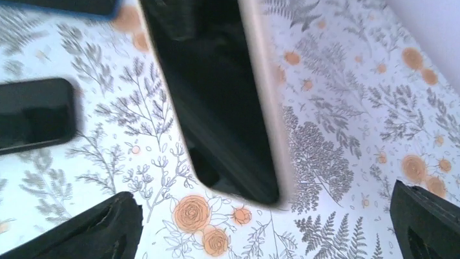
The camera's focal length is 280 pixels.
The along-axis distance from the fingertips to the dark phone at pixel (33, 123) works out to 17.7 cm.
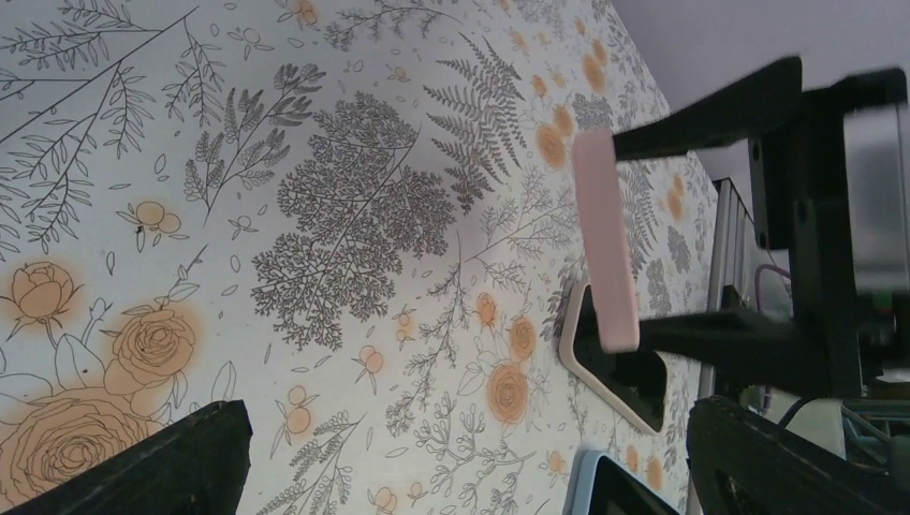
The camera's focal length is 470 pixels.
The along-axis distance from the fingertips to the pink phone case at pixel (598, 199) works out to 7.1 cm.
